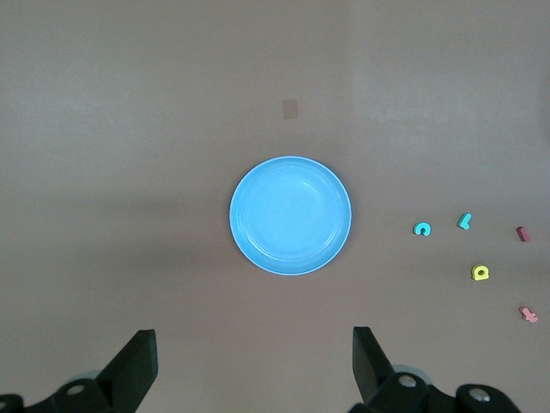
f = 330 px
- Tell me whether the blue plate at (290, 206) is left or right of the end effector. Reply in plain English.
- The lateral correction needed for the blue plate at (290, 206) is to the right.
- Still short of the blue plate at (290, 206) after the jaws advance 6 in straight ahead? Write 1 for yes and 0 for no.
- 1
